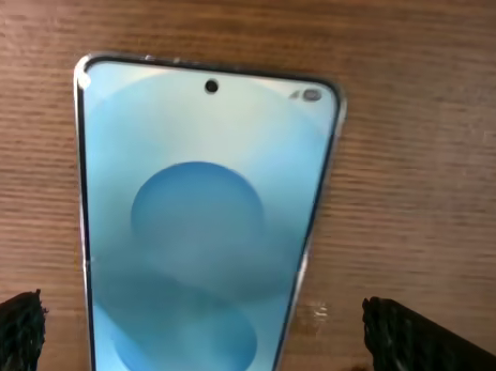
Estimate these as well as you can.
The separation between the fingertips and the phone at [201, 213] measures 30 mm.
